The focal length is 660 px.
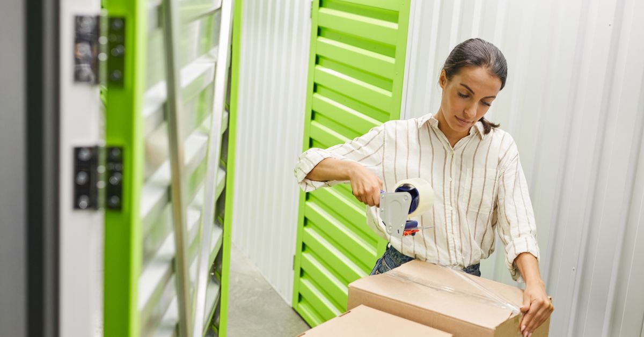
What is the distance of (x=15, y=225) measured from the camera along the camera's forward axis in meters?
1.25

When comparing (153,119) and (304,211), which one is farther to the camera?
(304,211)

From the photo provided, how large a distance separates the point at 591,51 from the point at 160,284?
1814 mm

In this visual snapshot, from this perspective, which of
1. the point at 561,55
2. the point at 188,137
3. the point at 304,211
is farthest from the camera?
the point at 304,211

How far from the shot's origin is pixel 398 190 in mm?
2070

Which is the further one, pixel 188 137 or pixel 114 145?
pixel 188 137

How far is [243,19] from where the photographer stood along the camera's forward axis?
5.41 metres

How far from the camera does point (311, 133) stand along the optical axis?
4.26m

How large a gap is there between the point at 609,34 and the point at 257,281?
3.48 metres

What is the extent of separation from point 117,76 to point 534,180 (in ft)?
6.49

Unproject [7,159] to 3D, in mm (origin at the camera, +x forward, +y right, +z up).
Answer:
(1229, -589, 17)

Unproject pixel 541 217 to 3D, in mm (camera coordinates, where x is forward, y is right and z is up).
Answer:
(2666, 891, -197)

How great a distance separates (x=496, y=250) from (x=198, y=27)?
171 cm

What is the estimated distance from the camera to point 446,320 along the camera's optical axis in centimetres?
190

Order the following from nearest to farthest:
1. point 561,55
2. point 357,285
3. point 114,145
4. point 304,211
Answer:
1. point 114,145
2. point 357,285
3. point 561,55
4. point 304,211

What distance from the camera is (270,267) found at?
5.10m

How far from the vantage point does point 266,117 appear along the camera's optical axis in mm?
5004

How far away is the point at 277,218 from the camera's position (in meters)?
4.91

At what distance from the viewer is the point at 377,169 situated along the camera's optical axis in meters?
2.46

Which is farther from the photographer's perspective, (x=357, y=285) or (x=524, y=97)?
(x=524, y=97)

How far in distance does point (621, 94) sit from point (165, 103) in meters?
1.69

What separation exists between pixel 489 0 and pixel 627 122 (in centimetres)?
83

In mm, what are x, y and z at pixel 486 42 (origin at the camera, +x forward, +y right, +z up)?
(2266, 568, 435)
